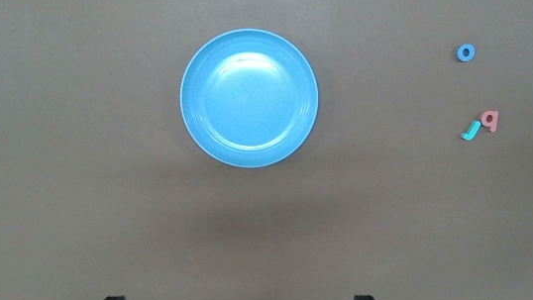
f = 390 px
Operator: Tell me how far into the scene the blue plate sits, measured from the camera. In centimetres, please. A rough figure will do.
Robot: 57
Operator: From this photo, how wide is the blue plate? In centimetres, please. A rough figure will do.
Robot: 20
